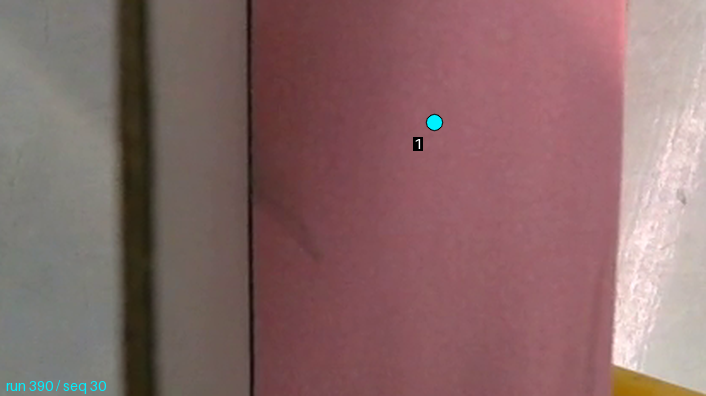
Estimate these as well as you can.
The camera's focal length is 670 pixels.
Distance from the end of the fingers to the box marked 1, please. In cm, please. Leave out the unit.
5

